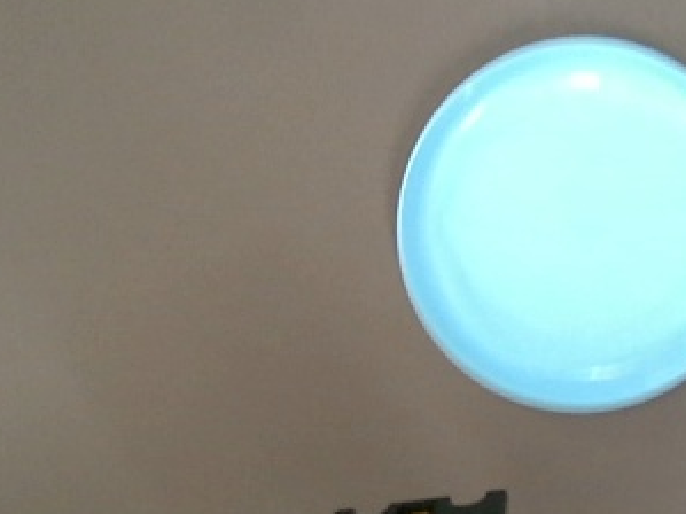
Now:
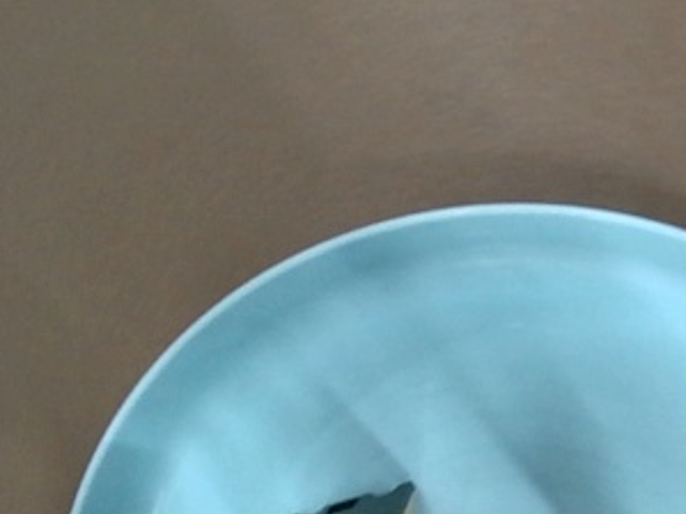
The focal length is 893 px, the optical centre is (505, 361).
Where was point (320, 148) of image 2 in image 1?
[533, 10]
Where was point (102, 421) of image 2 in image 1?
[422, 110]
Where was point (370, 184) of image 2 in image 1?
[550, 28]
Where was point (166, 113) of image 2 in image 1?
out of view
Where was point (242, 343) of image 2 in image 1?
[493, 82]
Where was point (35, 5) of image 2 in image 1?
out of view
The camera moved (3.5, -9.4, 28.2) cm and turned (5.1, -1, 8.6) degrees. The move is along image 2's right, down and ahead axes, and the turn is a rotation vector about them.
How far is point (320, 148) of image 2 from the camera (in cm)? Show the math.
In image 1: (533, 10)
Lens distortion: small
Corrected for the turn = (533, 10) rotated by (-5.1, 1, -8.6) degrees = (502, 97)
Shift in x = 502 - 320 = 182 px
Pixels from centre = 502 - 505 = -3 px
Depth = (focal length · move right - pixels from centre · move ahead) / shift = (893 · 3.5 - (-3) · 28.2) / 182 = (3125.5 - (-84.6)) / 182 = 3210.1 / 182 = 17.6 cm
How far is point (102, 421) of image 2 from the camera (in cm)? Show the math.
In image 1: (422, 110)
Lens distortion: small
Corrected for the turn = (422, 110) rotated by (-5.1, 1, -8.6) degrees = (409, 208)
Shift in x = 409 - 102 = 307 px
Pixels from centre = 409 - 505 = -96 px
Depth = (focal length · move right - pixels from centre · move ahead) / shift = (893 · 3.5 - (-96) · 28.2) / 307 = (3125.5 - (-2707.2)) / 307 = 5832.7 / 307 = 19.0 cm
